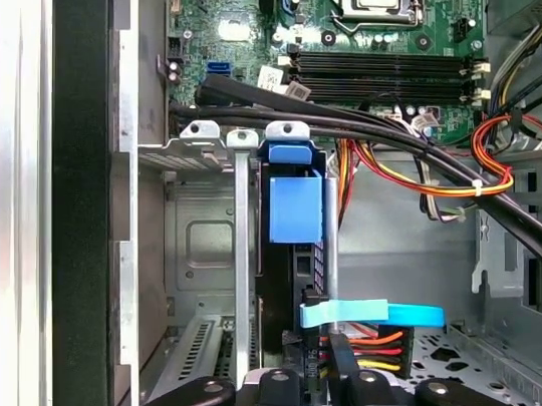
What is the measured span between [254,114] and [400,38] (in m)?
0.15

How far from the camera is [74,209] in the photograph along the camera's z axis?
0.458 feet

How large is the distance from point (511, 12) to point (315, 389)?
301mm

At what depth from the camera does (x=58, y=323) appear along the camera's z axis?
140mm

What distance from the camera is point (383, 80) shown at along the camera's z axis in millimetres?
296

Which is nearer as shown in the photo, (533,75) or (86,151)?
(86,151)

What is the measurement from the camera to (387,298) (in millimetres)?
321

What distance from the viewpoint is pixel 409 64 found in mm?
299

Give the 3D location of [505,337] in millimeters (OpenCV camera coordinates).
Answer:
(175, 101, 288)

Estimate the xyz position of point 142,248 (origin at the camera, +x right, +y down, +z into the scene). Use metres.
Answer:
(-0.078, 0.027, 0.245)

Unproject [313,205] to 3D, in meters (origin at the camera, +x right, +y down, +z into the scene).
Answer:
(0.017, 0.001, 0.159)

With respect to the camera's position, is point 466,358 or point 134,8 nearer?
point 134,8

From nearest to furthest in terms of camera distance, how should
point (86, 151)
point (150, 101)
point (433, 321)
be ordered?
point (86, 151)
point (433, 321)
point (150, 101)

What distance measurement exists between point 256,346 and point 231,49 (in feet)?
0.72

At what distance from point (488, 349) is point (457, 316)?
0.05 metres

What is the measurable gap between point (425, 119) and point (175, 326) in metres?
0.25

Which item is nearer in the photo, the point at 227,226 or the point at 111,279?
the point at 111,279

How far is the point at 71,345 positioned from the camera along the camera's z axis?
0.14 metres

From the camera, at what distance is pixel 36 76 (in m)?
0.31

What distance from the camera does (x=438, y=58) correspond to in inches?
11.78

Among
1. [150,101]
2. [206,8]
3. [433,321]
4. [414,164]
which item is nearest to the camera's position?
[433,321]

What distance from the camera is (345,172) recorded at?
246 millimetres

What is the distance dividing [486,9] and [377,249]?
0.21 meters
